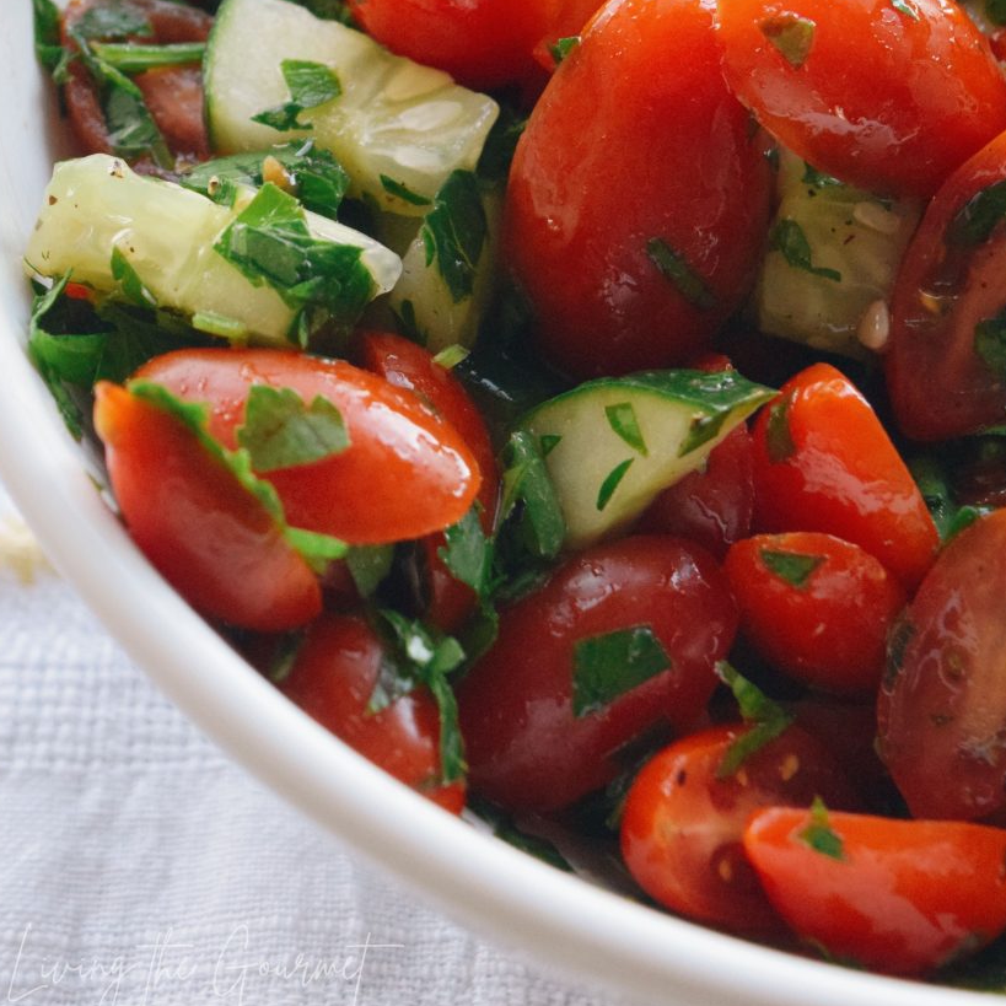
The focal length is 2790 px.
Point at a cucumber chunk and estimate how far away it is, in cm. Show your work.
Location: (634, 441)
Edges: (553, 484), (753, 382)
Apparent span = sqrt((753 - 553)^2 + (484 - 382)^2) = 225 px
True span ≈ 1.8 cm
Depth = focal length * true span / apparent span = 2790 * 1.8 / 225 = 22.3 cm
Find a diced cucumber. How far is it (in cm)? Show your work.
Location: (181, 248)
Edges: (38, 218), (385, 290)
Apparent span = sqrt((385 - 38)^2 + (290 - 218)^2) = 354 px
True span ≈ 2.8 cm
Depth = focal length * true span / apparent span = 2790 * 2.8 / 354 = 22.1 cm
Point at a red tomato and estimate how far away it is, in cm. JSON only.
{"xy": [631, 195], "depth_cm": 22.7}
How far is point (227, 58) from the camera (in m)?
0.24
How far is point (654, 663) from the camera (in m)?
0.22
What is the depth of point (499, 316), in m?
0.24
